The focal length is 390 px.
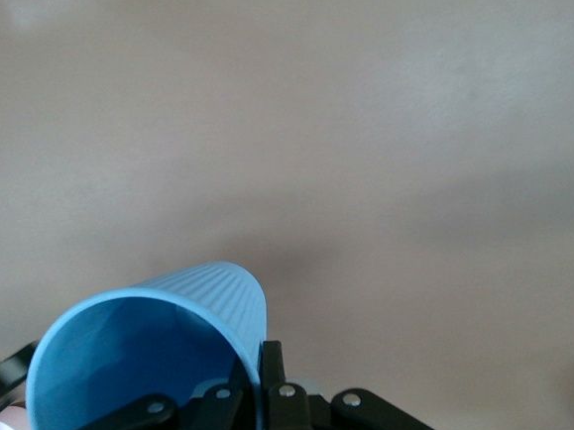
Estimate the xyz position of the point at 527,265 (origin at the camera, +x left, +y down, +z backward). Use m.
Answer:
(-0.280, 0.058, -0.441)

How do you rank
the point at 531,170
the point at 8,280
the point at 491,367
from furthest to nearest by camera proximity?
1. the point at 8,280
2. the point at 491,367
3. the point at 531,170

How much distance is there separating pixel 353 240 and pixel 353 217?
28 millimetres

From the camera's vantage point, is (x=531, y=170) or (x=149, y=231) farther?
(x=149, y=231)

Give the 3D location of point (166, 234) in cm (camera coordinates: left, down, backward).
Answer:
(15.5, 2.5, -49.2)

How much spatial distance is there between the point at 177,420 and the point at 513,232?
1.443 ft

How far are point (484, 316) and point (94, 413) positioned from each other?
1.447ft

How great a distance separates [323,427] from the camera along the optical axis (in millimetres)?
106

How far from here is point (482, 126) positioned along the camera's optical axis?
0.42 metres

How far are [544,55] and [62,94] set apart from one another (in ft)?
1.81

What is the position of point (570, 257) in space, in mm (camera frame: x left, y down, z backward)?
(-323, 48, -432)

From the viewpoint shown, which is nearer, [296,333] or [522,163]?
[522,163]

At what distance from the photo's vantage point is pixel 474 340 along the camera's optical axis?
18.37 inches

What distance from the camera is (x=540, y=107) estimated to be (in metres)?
0.41

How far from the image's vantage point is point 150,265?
50.3 centimetres

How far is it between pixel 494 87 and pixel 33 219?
58.9cm

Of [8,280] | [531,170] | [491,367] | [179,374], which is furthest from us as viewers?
[8,280]

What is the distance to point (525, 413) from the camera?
0.47 metres

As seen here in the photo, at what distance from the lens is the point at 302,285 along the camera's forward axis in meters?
0.48

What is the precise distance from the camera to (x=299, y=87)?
1.440 feet

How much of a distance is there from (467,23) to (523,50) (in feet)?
0.21

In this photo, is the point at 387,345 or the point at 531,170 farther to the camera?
the point at 387,345

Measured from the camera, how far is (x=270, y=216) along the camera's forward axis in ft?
1.55
